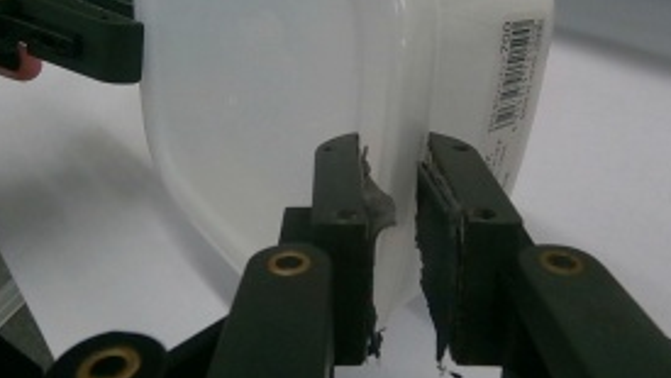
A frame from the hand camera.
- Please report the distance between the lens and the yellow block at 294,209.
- I don't see a yellow block.
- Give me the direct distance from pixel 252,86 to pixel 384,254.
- My estimate is 7.8 cm.
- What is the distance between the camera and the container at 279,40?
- Around 14.4 cm.
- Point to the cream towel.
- No cream towel in view, so I can't say.
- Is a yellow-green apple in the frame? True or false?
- False.
